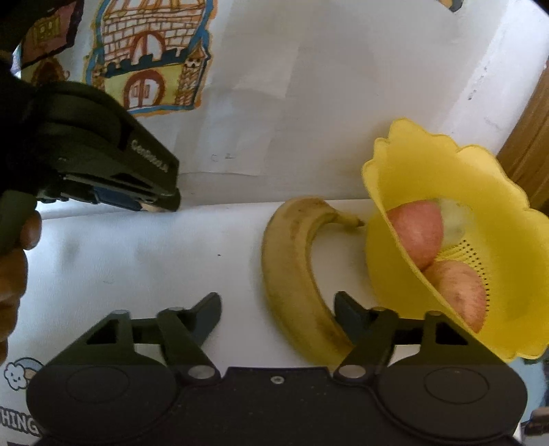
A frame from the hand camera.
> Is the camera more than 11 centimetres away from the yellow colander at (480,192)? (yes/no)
Yes.
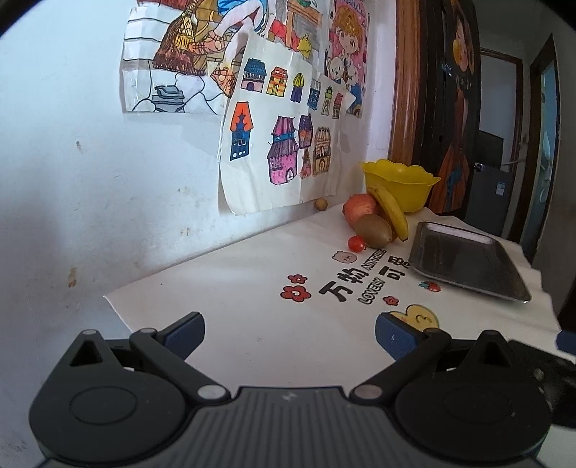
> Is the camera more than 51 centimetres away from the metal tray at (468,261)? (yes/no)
No.
